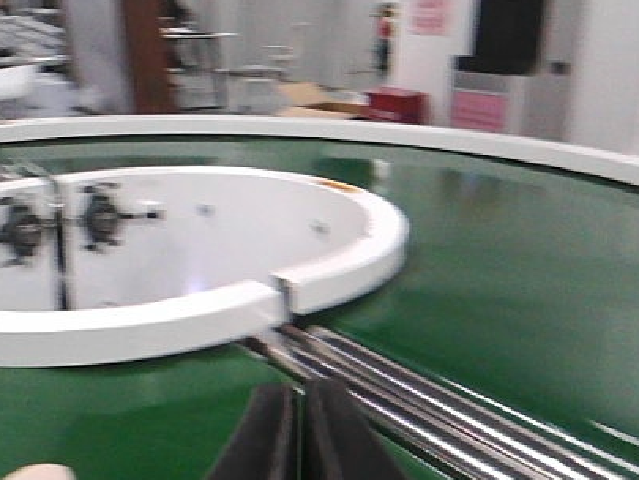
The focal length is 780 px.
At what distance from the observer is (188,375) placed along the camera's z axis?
626 mm

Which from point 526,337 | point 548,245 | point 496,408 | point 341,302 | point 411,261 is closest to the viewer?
point 496,408

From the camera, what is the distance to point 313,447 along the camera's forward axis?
0.100 meters

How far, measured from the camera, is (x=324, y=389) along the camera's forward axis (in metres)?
0.115

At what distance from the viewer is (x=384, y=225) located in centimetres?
90.3

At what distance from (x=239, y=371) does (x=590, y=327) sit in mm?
333

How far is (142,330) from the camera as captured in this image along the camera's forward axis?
63.5 centimetres

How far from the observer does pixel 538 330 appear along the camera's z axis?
0.730 metres

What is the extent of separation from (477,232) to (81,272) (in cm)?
56.8

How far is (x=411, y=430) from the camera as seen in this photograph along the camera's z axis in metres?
0.557

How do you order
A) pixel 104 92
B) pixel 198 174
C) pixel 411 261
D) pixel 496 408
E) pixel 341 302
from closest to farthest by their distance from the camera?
pixel 496 408 < pixel 341 302 < pixel 411 261 < pixel 198 174 < pixel 104 92

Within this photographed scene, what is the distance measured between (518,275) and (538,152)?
2.071 ft

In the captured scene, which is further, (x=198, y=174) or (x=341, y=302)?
(x=198, y=174)

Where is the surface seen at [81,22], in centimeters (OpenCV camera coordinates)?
(-67.8, -62.0, 221.3)

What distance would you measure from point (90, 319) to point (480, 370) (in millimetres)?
323

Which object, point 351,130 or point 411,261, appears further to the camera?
point 351,130

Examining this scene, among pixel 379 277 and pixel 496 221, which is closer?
pixel 379 277

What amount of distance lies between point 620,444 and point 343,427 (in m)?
0.502

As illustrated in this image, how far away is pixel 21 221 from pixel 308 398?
0.992m

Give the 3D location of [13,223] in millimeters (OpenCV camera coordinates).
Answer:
(-408, -22, 1033)

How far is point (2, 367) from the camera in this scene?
0.625 meters

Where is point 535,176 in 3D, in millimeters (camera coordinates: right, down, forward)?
(369, -110, 1350)

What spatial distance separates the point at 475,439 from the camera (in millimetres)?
548
